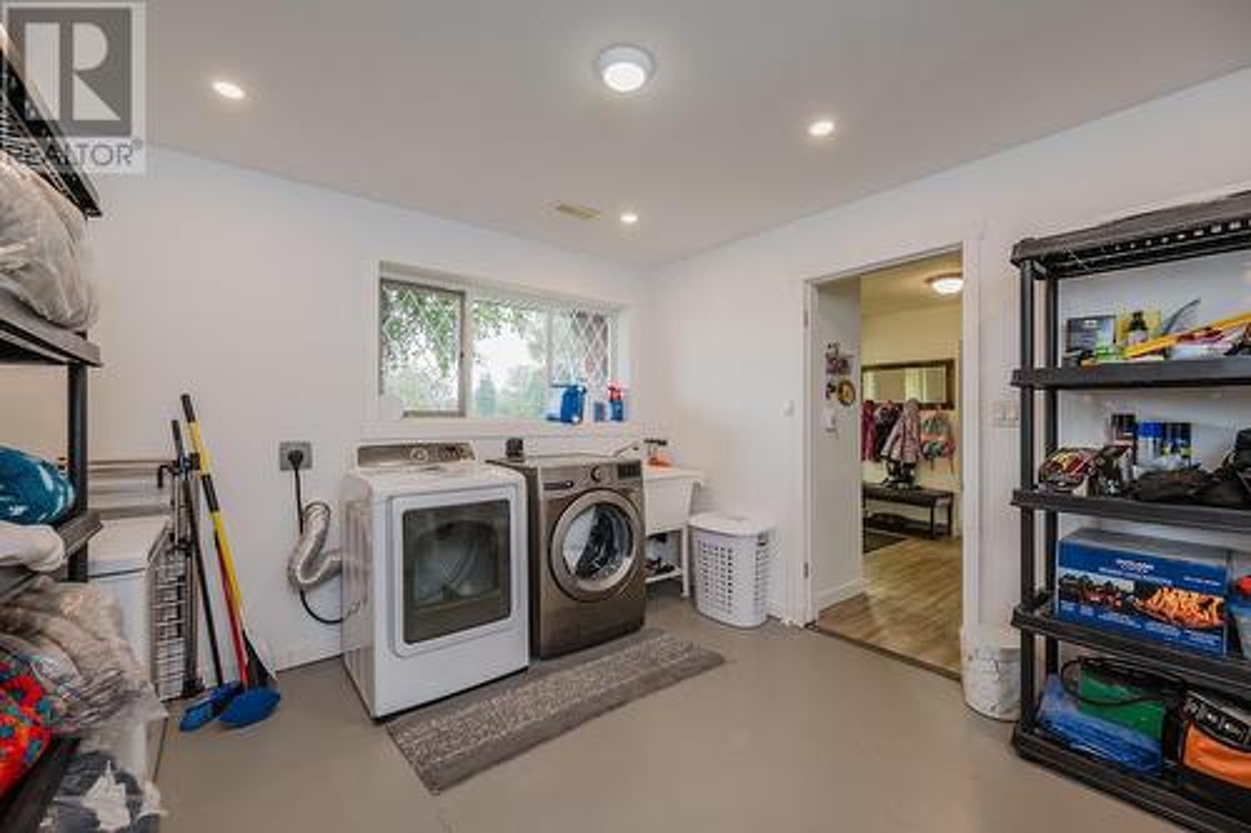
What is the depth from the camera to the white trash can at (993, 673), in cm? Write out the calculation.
Opposite edges: (990, 626), (990, 718)
Actual span across the line of sight ≈ 37.7 cm
Span in pixels = 718 - 626 = 92 px
Focal length ≈ 520 px
Depth = focal length * actual span / span in pixels = 520 * 37.7 / 92 = 213.1 cm
